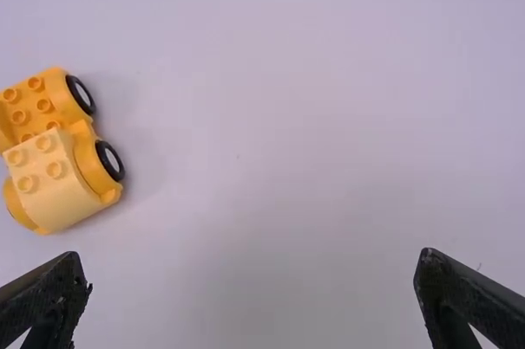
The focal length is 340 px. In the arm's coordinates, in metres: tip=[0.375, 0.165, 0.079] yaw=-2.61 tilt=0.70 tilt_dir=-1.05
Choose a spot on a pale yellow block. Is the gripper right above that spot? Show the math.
Pale yellow block: pixel (57, 184)
Where the gripper would land: (250, 248)
Error right in the picture ≈ -0.100 m
Error up in the picture ≈ 0.035 m
Picture right, in the arm's axes = (cos(yaw), sin(yaw)) = (cos(-2.61), sin(-2.61)) = (-0.862, -0.507)
Picture up, in the arm's axes = (-sin(yaw), cos(yaw)) = (0.507, -0.862)
Move = error right · picture right + error up · picture up = -0.100 · (-0.862, -0.507) + 0.035 · (0.507, -0.862) = (0.104, 0.021) m
Target = tip + move = (0.375, 0.165) + (0.104, 0.021) = (0.479, 0.186) m
Length of the move = √(0.104² + 0.021²) = 0.106 m
Lined up (within 0.02 m)? 0.106 ≥ 0.02, so no
